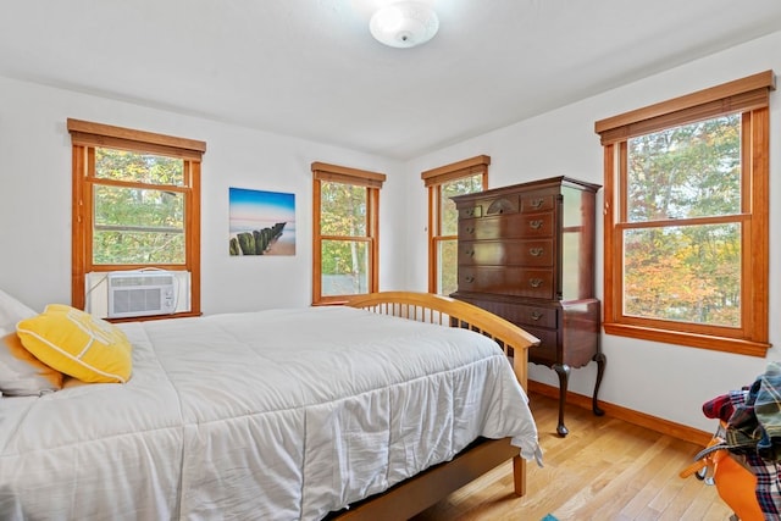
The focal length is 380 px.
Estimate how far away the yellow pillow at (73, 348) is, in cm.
114.9
